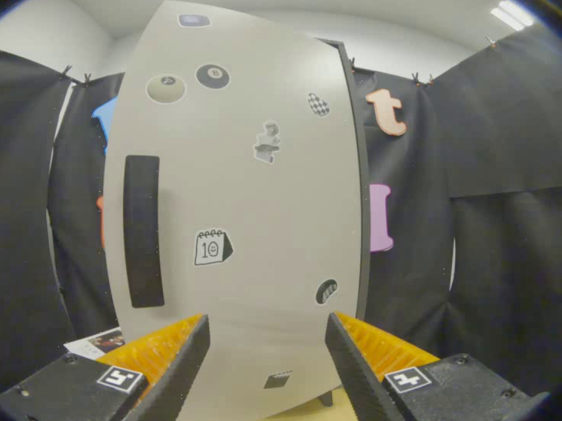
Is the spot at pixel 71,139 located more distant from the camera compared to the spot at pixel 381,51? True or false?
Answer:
False.
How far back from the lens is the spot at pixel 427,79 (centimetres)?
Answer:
I'd say 100.4 cm.
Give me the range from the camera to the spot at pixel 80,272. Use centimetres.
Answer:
I'd estimate 70.2 cm.
